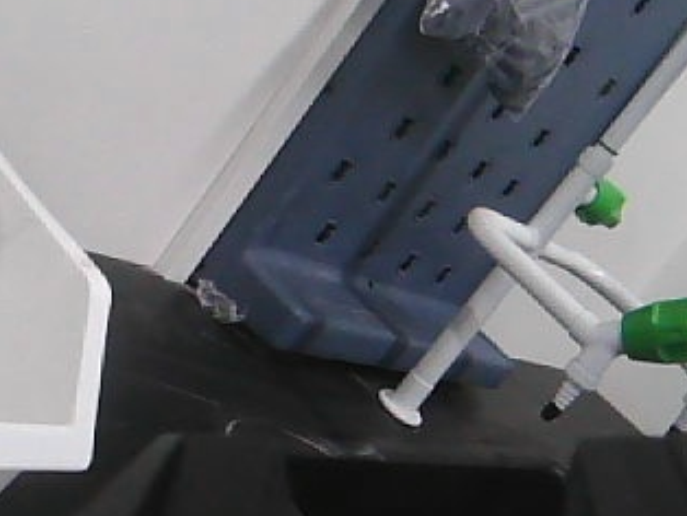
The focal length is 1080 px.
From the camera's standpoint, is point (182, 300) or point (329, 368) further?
point (329, 368)

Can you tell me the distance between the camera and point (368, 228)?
927 mm

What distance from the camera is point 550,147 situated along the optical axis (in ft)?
3.380

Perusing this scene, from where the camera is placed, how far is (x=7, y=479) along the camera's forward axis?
44.3cm

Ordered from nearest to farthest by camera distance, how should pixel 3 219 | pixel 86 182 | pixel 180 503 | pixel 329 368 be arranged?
pixel 180 503, pixel 3 219, pixel 86 182, pixel 329 368

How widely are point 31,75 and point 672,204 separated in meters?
0.966

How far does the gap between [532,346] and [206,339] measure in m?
0.703

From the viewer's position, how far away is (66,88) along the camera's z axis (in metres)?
0.686

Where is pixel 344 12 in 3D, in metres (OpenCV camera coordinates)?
(0.000, -0.179, 0.781)

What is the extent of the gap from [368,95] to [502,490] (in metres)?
0.390

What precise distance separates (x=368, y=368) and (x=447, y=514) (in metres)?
0.141

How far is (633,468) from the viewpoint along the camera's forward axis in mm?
101

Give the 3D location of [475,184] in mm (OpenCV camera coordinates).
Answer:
(122, -68, 988)

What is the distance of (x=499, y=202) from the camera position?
1.038 m

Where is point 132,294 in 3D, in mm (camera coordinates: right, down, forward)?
(-148, 25, 766)

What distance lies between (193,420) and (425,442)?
0.276 meters

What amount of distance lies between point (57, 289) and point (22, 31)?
0.251 metres

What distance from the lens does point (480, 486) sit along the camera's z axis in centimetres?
93.9

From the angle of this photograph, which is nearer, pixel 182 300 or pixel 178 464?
pixel 178 464

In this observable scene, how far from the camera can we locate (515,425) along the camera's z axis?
108.8 cm

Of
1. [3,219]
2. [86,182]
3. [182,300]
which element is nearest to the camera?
[3,219]

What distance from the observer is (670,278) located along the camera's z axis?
148.6 centimetres

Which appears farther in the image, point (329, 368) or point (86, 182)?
point (329, 368)
